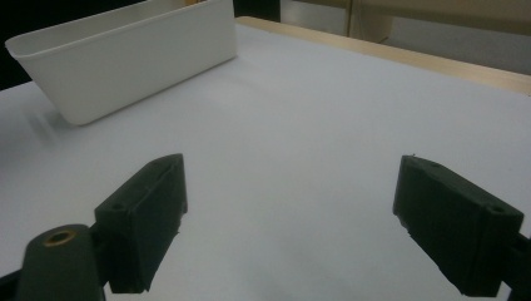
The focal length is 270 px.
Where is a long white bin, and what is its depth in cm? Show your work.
Position in the image: (102, 59)
Edge pixels: (37, 83), (233, 30)
Span in pixels = sqrt((233 - 37)^2 + (83 - 30)^2) = 203 px
Actual span ≈ 25.6 cm
Distance = focal length * actual span / span in pixels = 270 * 25.6 / 203 = 34.0 cm
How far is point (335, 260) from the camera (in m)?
0.19
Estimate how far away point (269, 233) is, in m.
0.21
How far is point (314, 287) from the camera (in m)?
0.17
